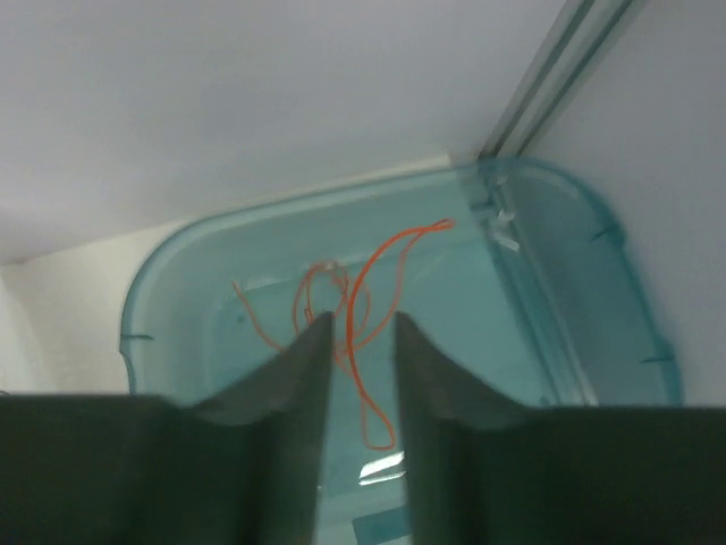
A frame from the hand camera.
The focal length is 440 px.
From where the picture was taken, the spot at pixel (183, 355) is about 33.1 centimetres away.
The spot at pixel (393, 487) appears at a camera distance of 35.1 centimetres.
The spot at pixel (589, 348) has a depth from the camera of 37.5 centimetres.
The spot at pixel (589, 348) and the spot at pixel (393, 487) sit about 20.1 centimetres from each other.
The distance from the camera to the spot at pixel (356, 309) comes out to 39.4 centimetres.
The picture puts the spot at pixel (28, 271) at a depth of 37.4 centimetres.
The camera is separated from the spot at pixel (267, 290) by 39.1 centimetres.
